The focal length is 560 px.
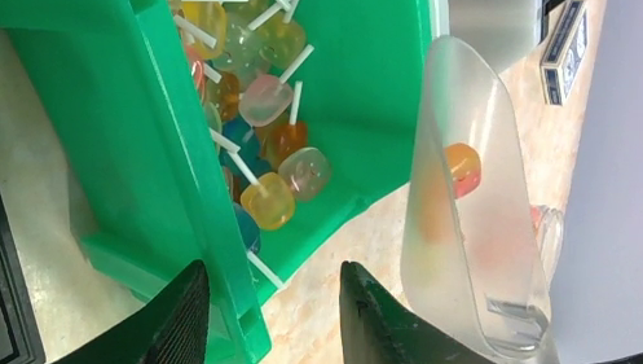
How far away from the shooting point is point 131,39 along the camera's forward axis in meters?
0.107

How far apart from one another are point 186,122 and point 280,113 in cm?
11.6

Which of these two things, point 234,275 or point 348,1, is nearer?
point 234,275

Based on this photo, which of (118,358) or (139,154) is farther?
(139,154)

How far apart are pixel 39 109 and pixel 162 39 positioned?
8.3cm

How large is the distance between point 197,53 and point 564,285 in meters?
0.859

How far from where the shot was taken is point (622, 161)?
0.836 m

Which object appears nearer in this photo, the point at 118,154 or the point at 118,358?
the point at 118,358

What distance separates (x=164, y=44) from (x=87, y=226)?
10.5 cm

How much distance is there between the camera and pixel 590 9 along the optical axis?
2.344 feet

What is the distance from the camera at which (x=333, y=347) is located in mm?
358

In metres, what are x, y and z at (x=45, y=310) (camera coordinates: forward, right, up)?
(0.185, -0.096, -0.044)

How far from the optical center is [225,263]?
140 millimetres

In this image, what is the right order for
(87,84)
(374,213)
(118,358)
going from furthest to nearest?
1. (374,213)
2. (87,84)
3. (118,358)

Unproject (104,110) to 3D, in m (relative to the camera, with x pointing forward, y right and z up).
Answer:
(0.143, -0.057, 0.019)

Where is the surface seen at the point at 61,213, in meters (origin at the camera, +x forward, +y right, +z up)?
(0.183, -0.089, -0.010)

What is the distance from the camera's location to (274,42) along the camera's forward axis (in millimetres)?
218

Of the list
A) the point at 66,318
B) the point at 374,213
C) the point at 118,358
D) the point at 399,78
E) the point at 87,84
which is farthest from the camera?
the point at 374,213

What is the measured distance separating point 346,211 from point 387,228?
14.3 centimetres

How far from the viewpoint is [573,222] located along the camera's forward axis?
34.85 inches

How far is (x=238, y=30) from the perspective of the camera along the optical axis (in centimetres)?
20.2

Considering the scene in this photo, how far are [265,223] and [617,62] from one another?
2.494 feet

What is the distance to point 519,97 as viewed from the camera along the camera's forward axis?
560 mm
